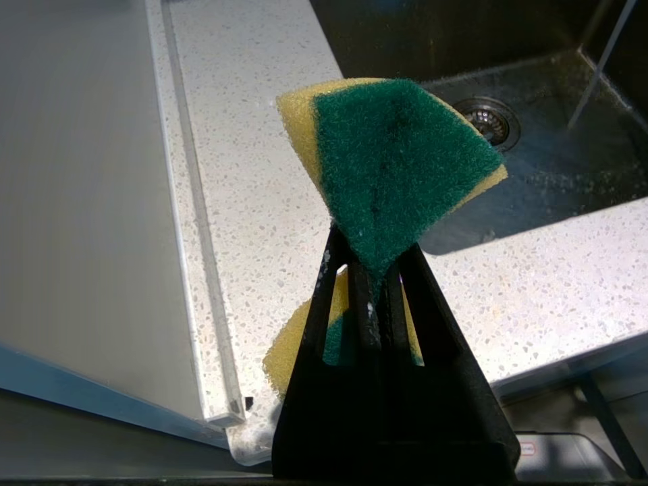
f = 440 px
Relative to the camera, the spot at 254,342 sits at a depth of 30.3 centimetres.
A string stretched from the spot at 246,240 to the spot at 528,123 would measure 52.6 centimetres.
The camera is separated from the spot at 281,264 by 33.2 centimetres.
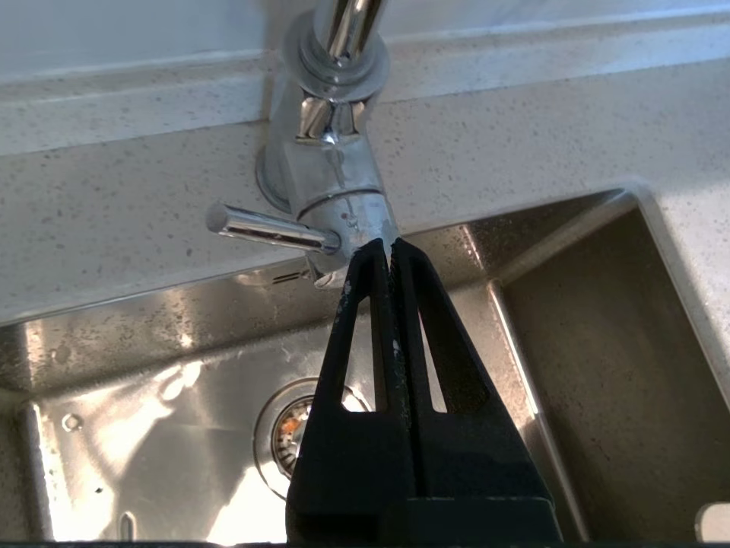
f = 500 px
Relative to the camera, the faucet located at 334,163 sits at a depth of 22.8 centimetres.
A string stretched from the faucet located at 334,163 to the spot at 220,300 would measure 14.2 centimetres.
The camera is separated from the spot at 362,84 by 20.8 centimetres.
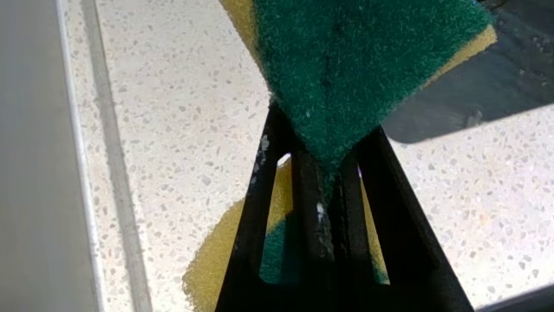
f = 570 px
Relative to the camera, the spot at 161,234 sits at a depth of 31.0 centimetres.
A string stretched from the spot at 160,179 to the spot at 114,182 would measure 3.1 centimetres.
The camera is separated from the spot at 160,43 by 36.9 centimetres.
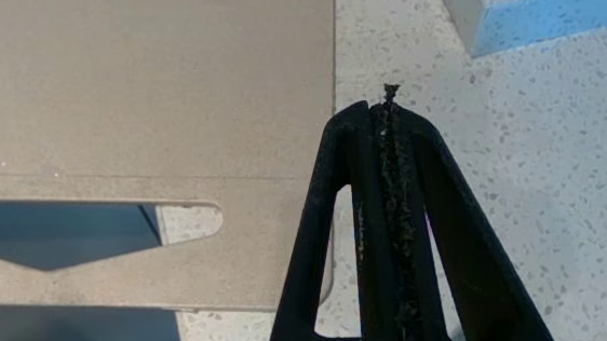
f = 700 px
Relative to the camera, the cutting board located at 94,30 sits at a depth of 36.0 centimetres.
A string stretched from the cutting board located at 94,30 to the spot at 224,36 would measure 6.8 centimetres.
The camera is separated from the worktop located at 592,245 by 30.4 centimetres.
